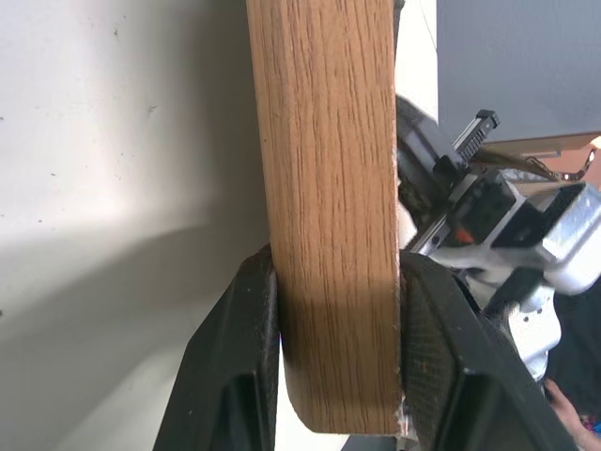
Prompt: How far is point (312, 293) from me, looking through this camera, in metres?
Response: 0.077 metres

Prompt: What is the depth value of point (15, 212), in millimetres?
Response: 72 millimetres

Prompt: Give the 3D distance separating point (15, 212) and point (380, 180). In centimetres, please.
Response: 7.2 centimetres

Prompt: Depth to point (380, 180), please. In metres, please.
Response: 0.075 metres

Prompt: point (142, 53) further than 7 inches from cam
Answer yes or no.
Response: no

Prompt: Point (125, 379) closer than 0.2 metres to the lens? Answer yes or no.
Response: yes

